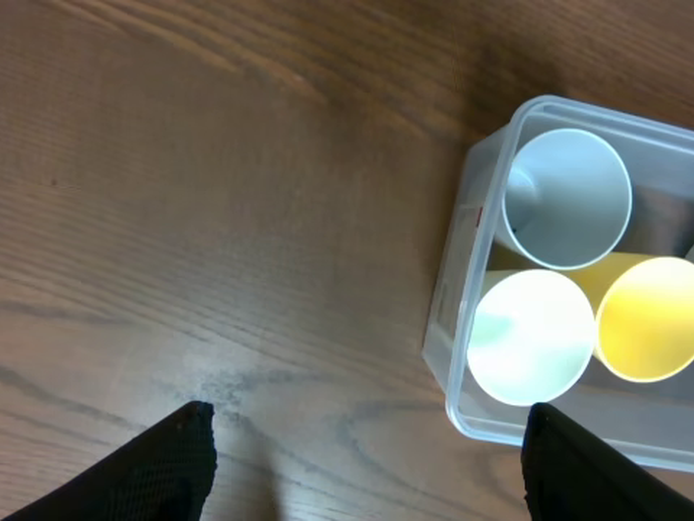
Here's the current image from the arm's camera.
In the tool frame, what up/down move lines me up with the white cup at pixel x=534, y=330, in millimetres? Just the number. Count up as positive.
-80
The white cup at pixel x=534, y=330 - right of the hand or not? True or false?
true
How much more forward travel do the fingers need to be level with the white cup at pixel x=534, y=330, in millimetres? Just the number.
151
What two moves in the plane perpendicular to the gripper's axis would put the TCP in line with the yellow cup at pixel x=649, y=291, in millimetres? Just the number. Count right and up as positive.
+172, -68
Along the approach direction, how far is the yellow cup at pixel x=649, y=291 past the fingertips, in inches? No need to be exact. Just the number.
7
